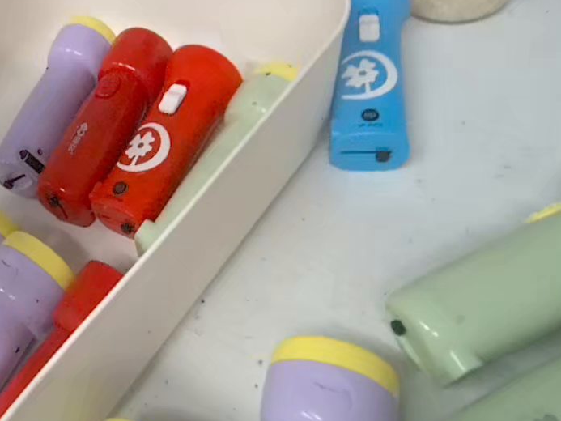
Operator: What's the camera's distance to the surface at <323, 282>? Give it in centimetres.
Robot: approximately 28.4 centimetres
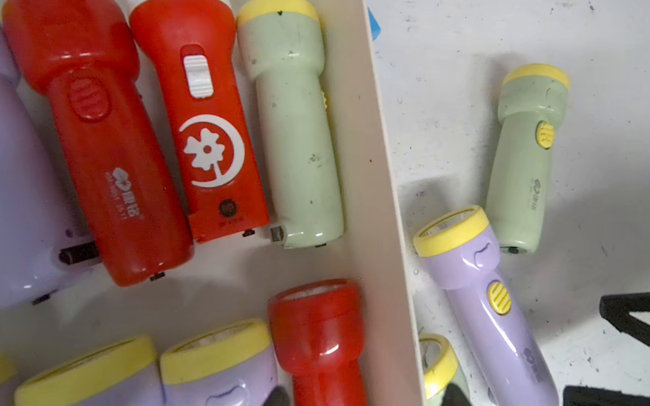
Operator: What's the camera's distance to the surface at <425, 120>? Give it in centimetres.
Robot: approximately 25.0 centimetres
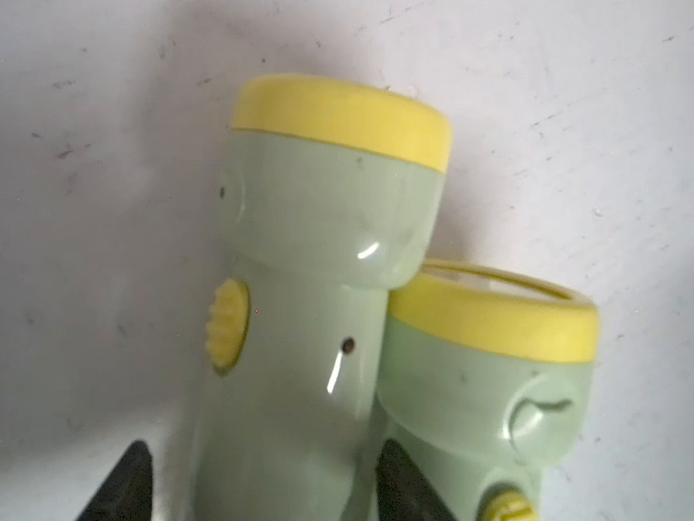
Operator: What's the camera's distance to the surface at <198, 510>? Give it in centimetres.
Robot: approximately 9.2 centimetres
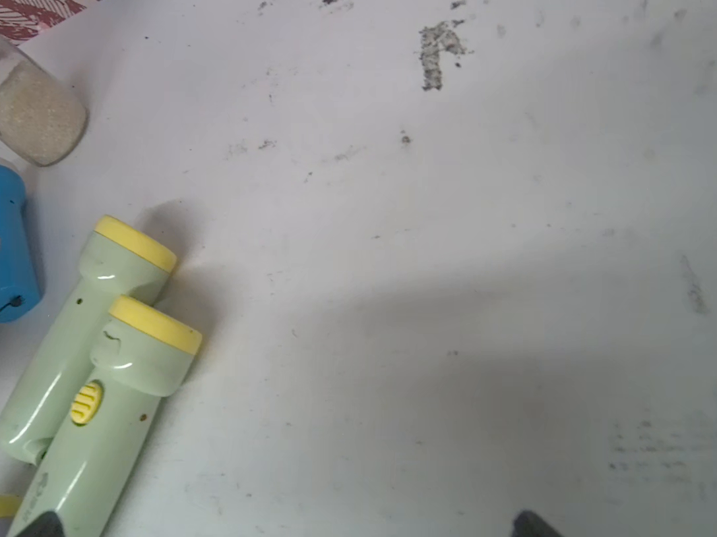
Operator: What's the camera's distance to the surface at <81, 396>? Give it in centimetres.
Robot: approximately 17.6 centimetres
